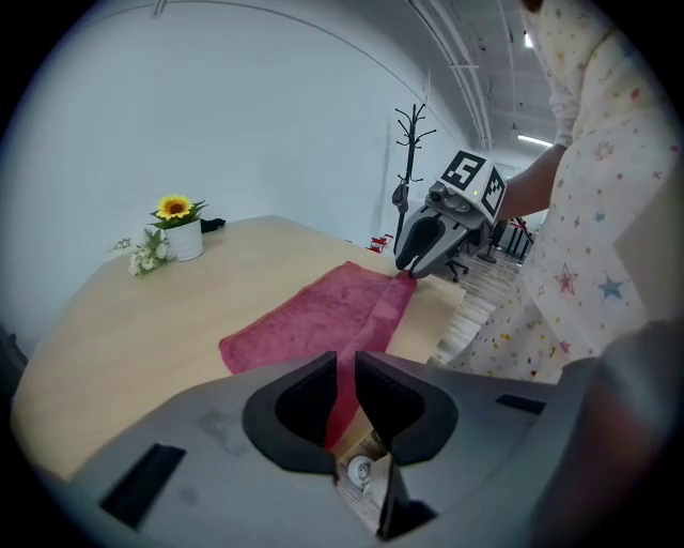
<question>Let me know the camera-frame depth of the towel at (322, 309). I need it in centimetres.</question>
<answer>22.2 centimeters</answer>
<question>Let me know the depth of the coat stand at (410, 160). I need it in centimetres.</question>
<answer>122.6 centimeters</answer>
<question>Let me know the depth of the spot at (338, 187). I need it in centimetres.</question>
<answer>114.8 centimeters</answer>
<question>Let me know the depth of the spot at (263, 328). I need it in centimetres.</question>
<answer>18.5 centimeters</answer>
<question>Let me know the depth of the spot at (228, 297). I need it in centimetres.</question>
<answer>23.0 centimeters</answer>
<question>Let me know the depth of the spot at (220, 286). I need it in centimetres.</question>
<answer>25.4 centimeters</answer>
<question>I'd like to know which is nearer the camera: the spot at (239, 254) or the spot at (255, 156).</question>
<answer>the spot at (239, 254)</answer>
